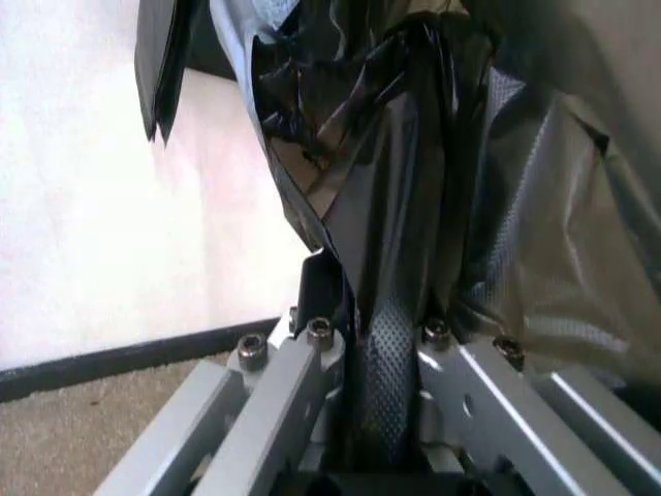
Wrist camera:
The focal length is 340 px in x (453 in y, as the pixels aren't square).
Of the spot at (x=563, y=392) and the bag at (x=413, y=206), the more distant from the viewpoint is the bag at (x=413, y=206).
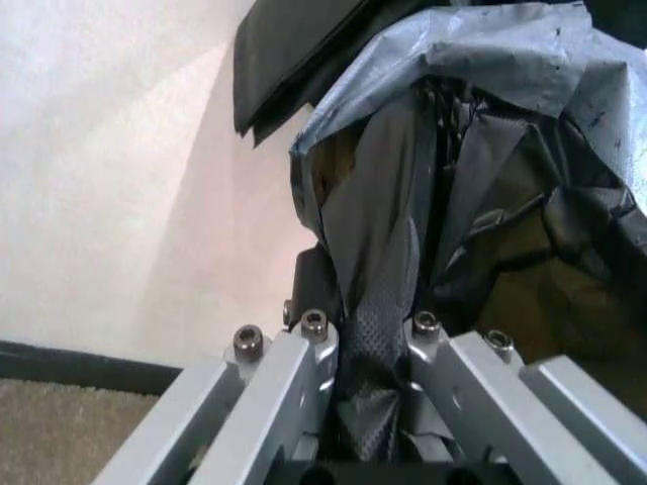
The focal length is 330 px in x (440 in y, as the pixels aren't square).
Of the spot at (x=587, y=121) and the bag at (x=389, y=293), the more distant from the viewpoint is the spot at (x=587, y=121).
